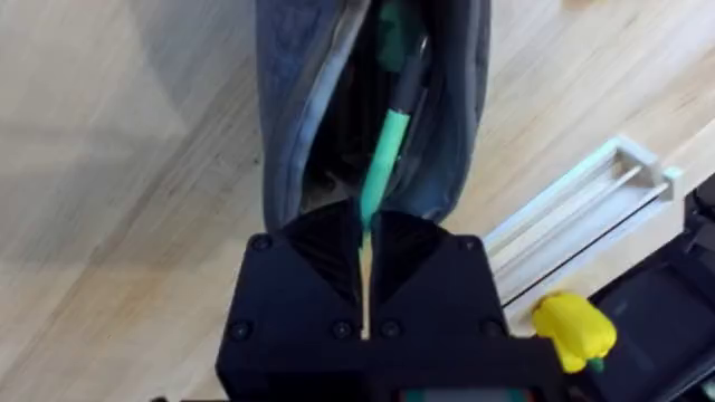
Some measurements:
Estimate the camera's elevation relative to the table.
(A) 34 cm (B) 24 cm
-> (B)
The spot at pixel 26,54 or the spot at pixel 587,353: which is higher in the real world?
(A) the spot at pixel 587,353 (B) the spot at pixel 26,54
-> (A)
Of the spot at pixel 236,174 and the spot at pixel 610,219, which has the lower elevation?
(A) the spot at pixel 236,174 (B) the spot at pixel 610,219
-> (A)
